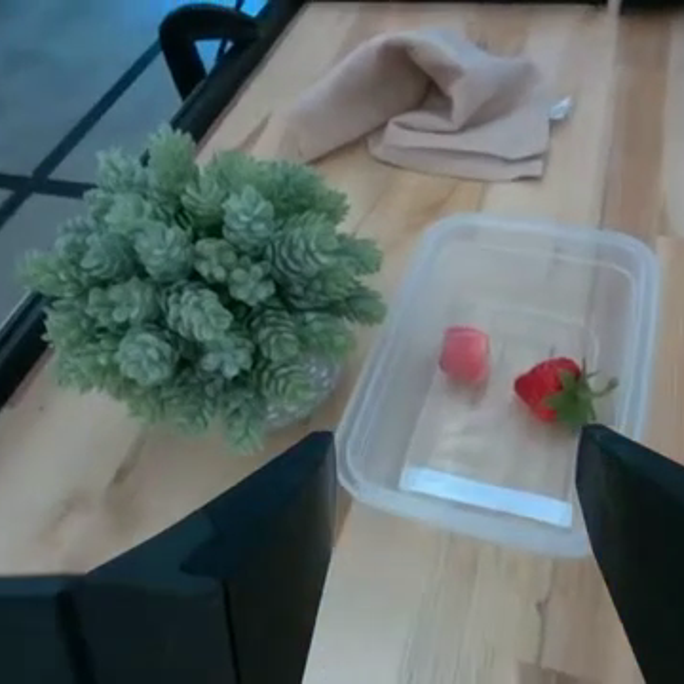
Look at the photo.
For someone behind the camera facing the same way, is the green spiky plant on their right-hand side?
No.
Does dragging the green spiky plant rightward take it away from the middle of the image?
No.
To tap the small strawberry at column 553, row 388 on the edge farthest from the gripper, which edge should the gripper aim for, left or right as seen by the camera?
Right.
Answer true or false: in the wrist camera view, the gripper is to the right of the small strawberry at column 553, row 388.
False.
